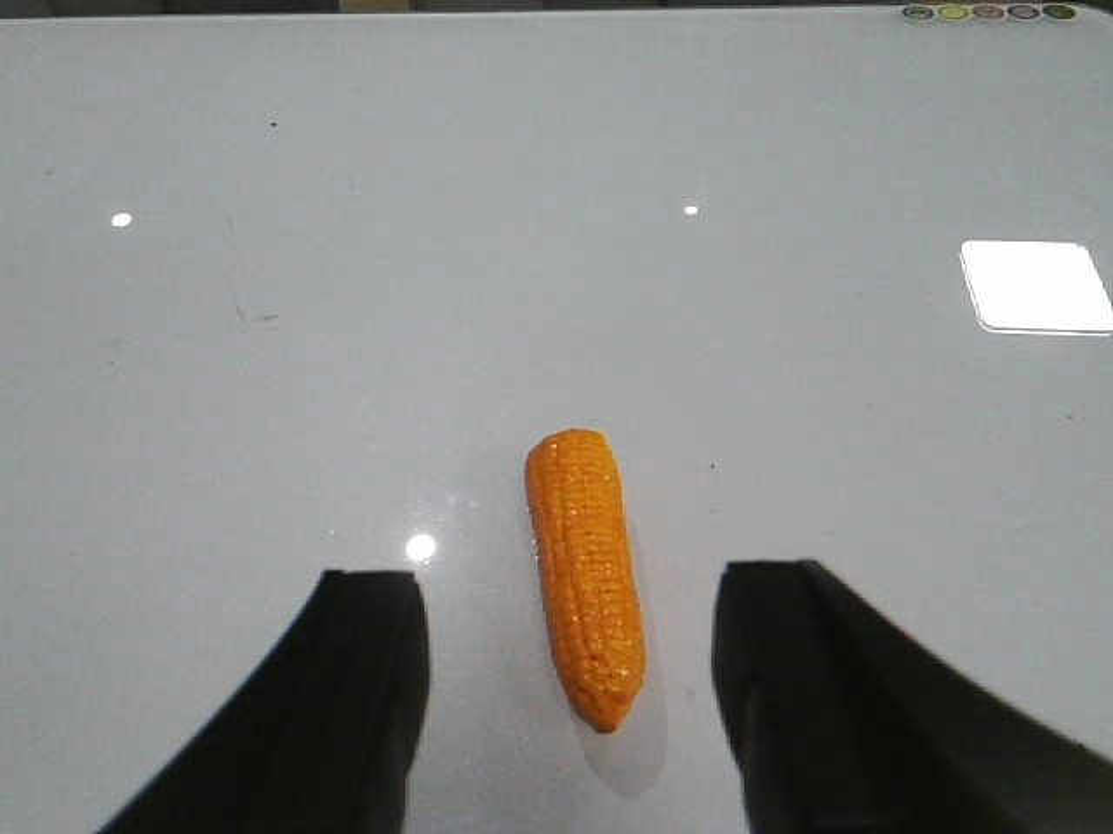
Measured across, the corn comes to 1.5 inches.
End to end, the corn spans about 5.1 inches.
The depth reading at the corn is 14.8 inches.
